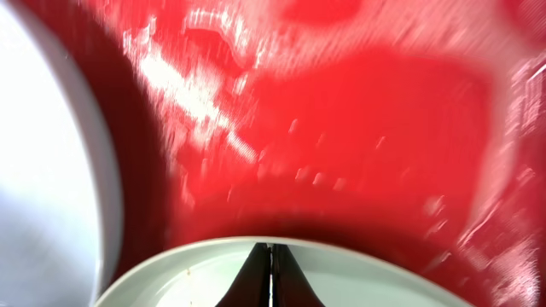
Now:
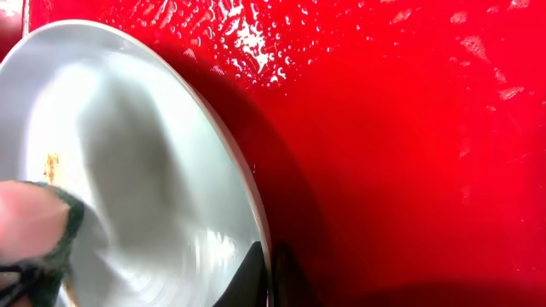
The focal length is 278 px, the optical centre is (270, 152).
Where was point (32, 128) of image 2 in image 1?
out of view
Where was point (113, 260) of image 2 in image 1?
out of view
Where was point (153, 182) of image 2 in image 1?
out of view
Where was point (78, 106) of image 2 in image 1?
out of view
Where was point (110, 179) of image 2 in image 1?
out of view
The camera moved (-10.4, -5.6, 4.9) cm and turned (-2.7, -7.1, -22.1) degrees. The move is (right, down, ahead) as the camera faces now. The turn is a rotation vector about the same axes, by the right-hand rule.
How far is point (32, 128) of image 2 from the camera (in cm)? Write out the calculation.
Match in image 1: out of view, so can't triangulate
Estimated depth ≈ 14.8 cm
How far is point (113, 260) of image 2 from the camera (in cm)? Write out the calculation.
Match in image 1: out of view, so can't triangulate
Estimated depth ≈ 12.7 cm
